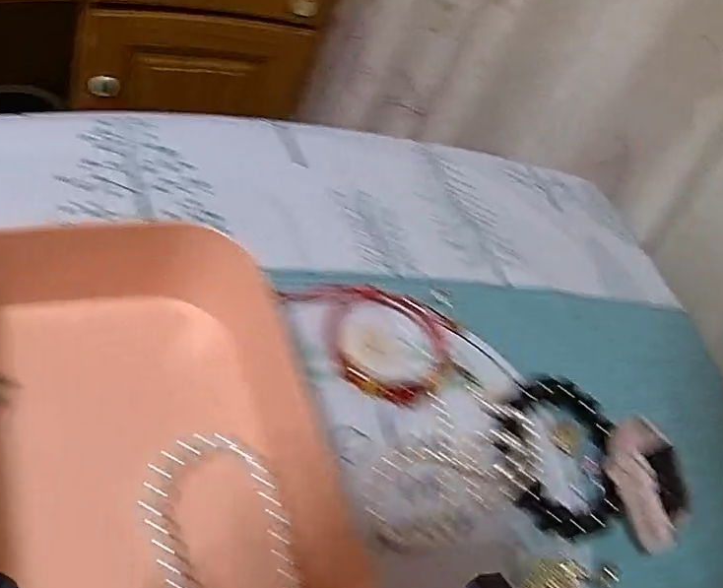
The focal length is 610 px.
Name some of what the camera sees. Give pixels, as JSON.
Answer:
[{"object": "white bead bracelet", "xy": [223, 550]}]

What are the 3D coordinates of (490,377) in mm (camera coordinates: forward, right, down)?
(309, 67, 41)

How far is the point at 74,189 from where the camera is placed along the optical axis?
0.937ft

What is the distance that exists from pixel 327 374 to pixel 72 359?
0.360 feet

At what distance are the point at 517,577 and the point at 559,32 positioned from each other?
532mm

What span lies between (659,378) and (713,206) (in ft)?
0.654

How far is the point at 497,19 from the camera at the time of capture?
571 millimetres

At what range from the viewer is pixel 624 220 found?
1.746ft

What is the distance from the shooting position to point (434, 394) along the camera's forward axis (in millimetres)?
284

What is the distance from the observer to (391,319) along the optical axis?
1.005 ft

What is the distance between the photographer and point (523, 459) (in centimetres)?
28.1

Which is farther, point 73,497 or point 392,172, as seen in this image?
point 392,172

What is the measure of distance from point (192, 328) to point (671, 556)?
0.920ft

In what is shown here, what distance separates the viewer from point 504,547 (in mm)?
244

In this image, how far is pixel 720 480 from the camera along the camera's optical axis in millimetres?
349

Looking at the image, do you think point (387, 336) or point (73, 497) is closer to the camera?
point (73, 497)

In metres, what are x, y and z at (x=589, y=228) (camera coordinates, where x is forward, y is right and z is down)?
(0.478, 0.189, -0.060)

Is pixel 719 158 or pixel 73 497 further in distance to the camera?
pixel 719 158
